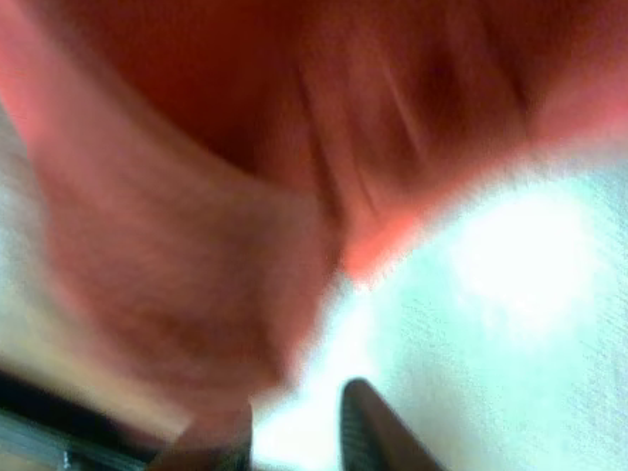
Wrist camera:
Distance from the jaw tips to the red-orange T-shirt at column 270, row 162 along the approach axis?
approx. 57 mm
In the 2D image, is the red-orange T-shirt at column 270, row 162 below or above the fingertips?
above
